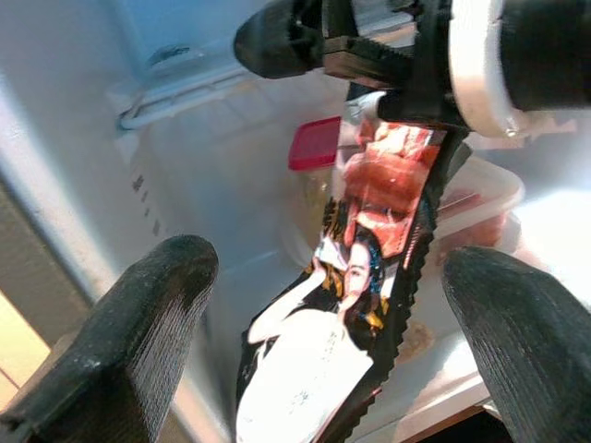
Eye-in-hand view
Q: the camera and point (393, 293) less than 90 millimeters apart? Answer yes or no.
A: No.
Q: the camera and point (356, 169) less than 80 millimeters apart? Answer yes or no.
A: No.
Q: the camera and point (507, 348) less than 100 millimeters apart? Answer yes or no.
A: Yes.
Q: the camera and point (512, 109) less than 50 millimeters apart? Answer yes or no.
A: No.
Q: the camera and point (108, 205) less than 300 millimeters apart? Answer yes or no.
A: Yes.
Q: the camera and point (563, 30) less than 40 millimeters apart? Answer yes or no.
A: No.
